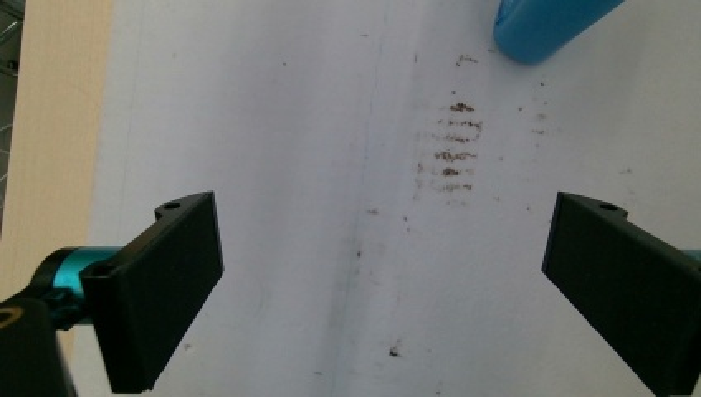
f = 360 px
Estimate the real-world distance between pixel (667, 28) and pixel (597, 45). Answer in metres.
0.044

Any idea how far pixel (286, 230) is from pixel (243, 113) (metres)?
0.090

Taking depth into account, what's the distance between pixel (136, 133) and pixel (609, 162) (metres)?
0.337

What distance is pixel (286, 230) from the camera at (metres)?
0.259

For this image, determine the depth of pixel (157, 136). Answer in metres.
0.265

